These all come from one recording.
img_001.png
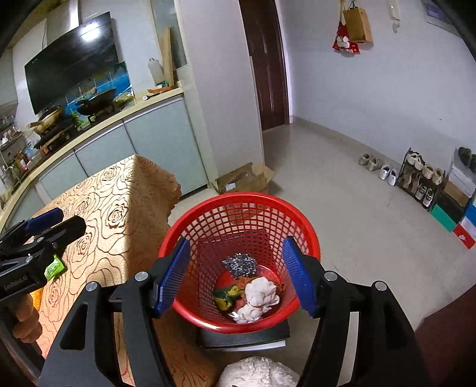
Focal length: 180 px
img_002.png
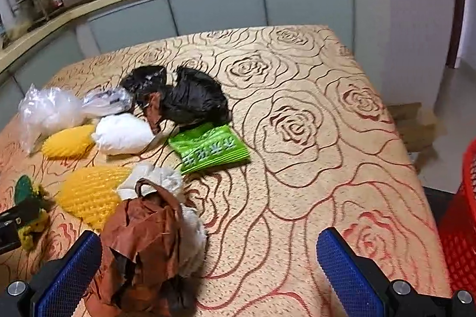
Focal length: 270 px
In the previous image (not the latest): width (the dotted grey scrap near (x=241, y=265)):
6 centimetres.
